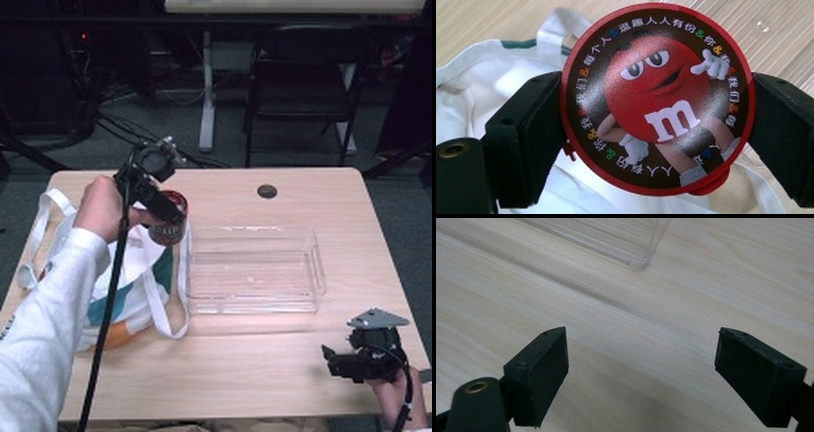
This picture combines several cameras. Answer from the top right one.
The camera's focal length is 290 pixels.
**Question:** What is the true 3D distance from the spot at (x=565, y=6) to the round red candy tub located at (x=657, y=97)?
**Answer:** The spot at (x=565, y=6) and the round red candy tub located at (x=657, y=97) sit about 28.4 centimeters from each other.

**Question:** Need to know how much deeper the spot at (x=565, y=6) is than the round red candy tub located at (x=657, y=97).
**Answer:** Seen from the camera, the spot at (x=565, y=6) lies further off than the round red candy tub located at (x=657, y=97) by about 24.5 centimeters.

**Question:** How far from the camera would you say the spot at (x=695, y=41) is?
**Answer:** The spot at (x=695, y=41) has a depth from the camera of 9.2 centimeters.

**Question:** Depth estimate for the spot at (x=629, y=2), please.
**Answer:** The z-distance from the camera to the spot at (x=629, y=2) is 32.5 centimeters.

